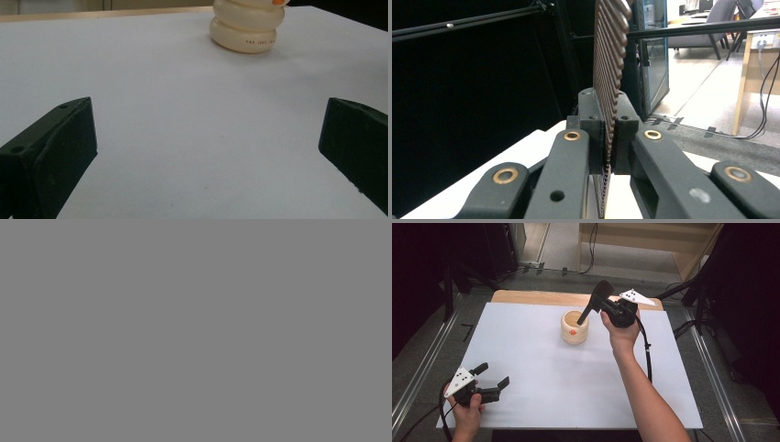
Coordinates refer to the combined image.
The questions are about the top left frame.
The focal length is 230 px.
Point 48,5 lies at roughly 2371 millimeters from the camera.
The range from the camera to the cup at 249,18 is 309 millimeters.
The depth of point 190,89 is 252 millimeters.
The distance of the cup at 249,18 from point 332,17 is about 400 millimeters.
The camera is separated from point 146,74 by 262 millimeters.
